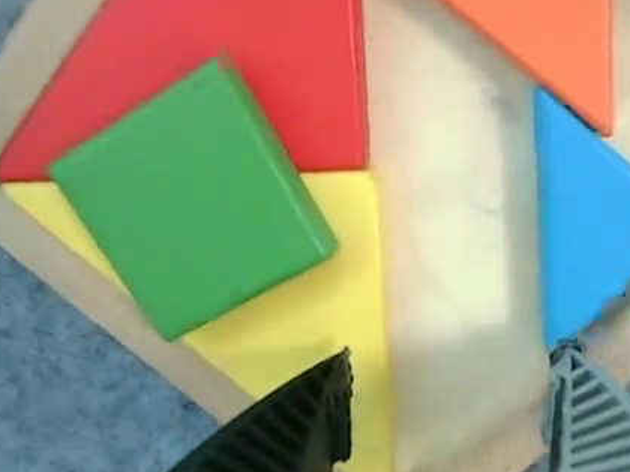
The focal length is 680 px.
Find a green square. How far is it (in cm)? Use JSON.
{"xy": [192, 200], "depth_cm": 10.9}
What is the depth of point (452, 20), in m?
0.111
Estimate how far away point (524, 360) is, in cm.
12.9
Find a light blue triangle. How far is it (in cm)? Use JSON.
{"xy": [588, 213], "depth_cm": 11.1}
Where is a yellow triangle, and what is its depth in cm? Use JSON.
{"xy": [333, 319], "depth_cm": 12.1}
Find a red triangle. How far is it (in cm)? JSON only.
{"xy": [222, 18], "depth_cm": 10.7}
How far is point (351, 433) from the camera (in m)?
0.120
